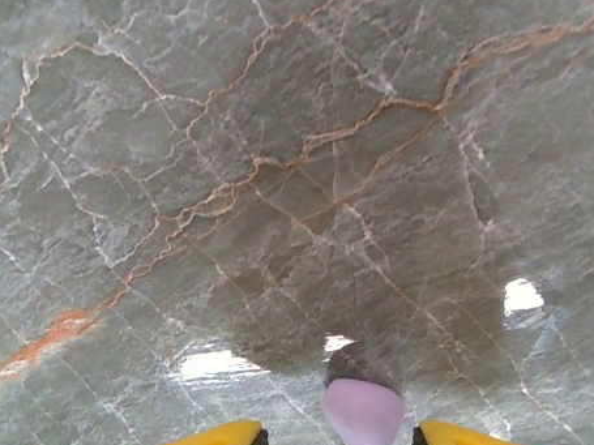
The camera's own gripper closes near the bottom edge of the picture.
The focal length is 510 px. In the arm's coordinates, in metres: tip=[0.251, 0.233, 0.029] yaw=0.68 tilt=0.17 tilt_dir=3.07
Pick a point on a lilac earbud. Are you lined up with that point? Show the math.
Lilac earbud: at (363, 416)
Going straight down, the gripper lands at: (344, 417)
Error right in the image ~ 0.004 m
Error up in the image ~ 0.000 m
Image right, in the arm's axes = (cos(yaw), sin(yaw)) = (cos(0.68), sin(0.68)) = (0.778, 0.629)
Image up, in the arm's axes = (-sin(yaw), cos(yaw)) = (-0.629, 0.778)
Move = error right * image right + error up * image up = 0.004 * (0.778, 0.629) + 0.000 * (-0.629, 0.778) = (0.003, 0.003) m
Target = tip + move = (0.251, 0.233) + (0.003, 0.003) = (0.254, 0.236) m
Length of the move = sqrt(0.003**2 + 0.003**2) = 0.004 m
Lined up (within 0.02 m)? 0.004 < 0.02, so yes
